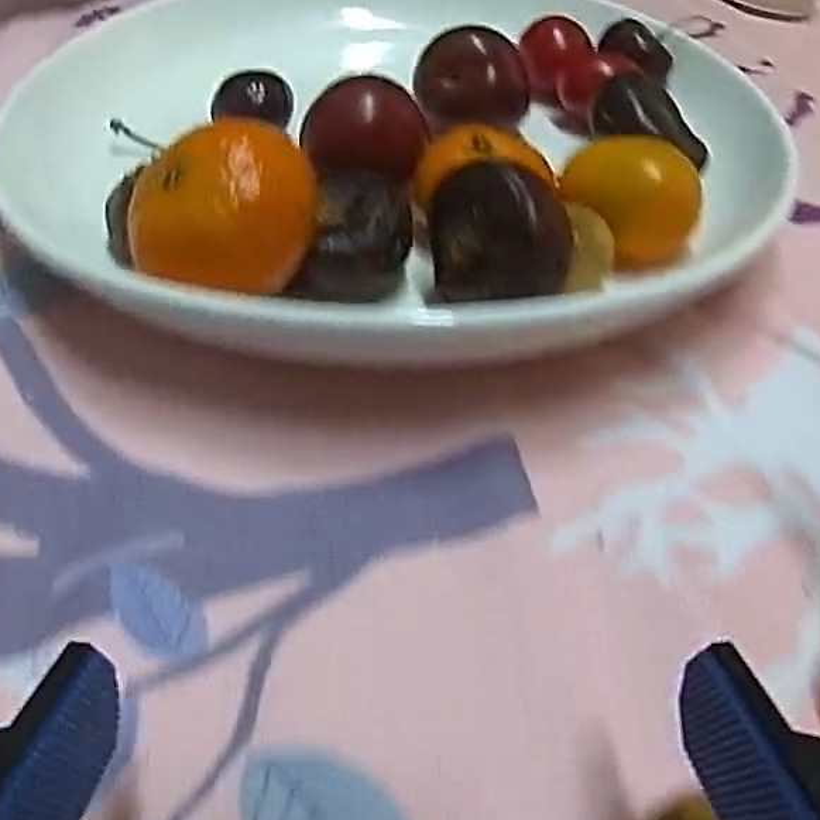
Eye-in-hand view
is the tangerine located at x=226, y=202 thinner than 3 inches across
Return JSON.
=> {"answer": true}
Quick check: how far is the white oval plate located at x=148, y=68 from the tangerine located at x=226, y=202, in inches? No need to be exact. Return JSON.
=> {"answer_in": 6}
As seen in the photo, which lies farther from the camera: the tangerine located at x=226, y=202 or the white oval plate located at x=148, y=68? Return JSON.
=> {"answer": "white oval plate"}
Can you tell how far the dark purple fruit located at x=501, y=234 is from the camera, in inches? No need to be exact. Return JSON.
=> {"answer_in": 8}
